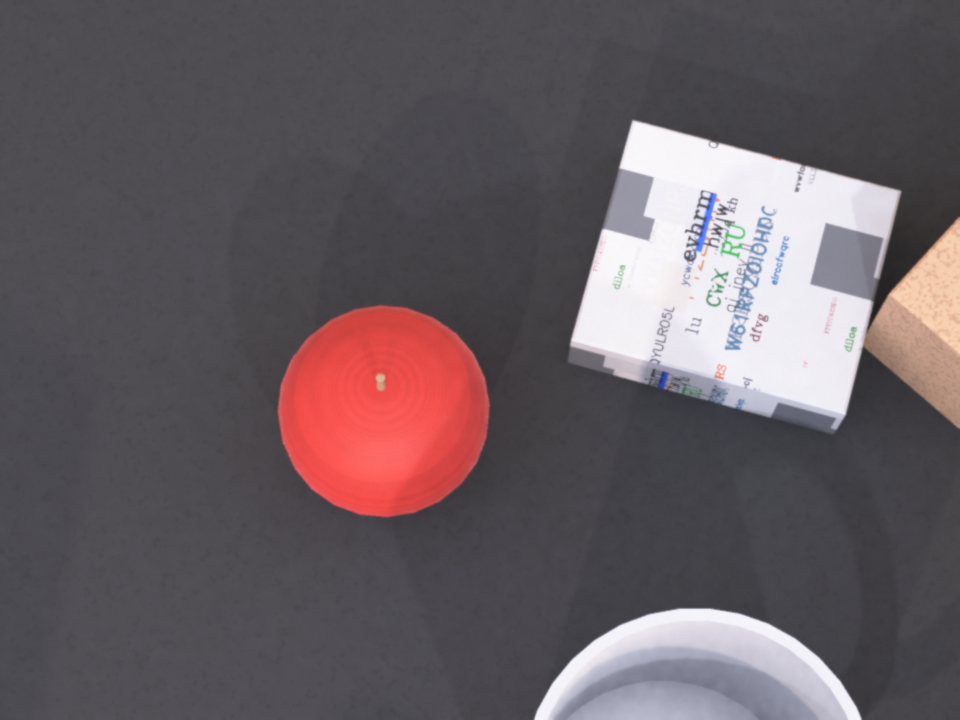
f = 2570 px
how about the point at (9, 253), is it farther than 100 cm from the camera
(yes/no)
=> no
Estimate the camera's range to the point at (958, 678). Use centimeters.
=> 75.7 cm
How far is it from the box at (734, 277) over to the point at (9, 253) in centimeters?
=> 22.1 cm
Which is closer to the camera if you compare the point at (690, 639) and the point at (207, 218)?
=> the point at (690, 639)
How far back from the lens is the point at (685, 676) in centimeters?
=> 73.9 cm
